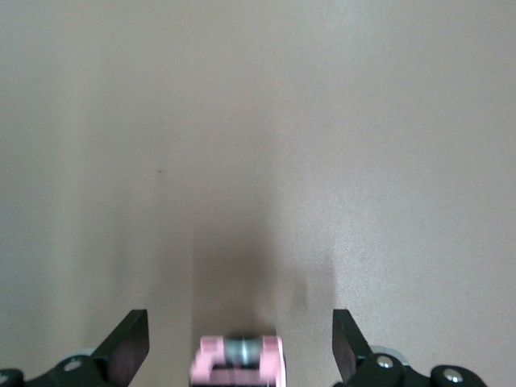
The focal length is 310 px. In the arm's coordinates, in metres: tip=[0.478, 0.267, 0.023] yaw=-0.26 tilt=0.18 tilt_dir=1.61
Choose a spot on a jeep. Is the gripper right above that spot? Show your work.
Jeep: pixel (237, 360)
Where the gripper would land: (245, 303)
Error right in the image ≈ -0.003 m
Error up in the image ≈ -0.025 m
Image right, in the arm's axes = (cos(yaw), sin(yaw)) = (cos(-0.26), sin(-0.26)) = (0.966, -0.257)
Image up, in the arm's axes = (-sin(yaw), cos(yaw)) = (0.257, 0.966)
Move = error right × image right + error up × image up = -0.003 × (0.966, -0.257) + (-0.025) × (0.257, 0.966) = (-0.009, -0.023) m
Goal = tip + move = (0.478, 0.267) + (-0.009, -0.023) = (0.469, 0.244) m
Distance to move = √((-0.009)² + (-0.023)²) = 0.025 m
Lined up (within 0.02 m)? 0.025 ≥ 0.02, so no
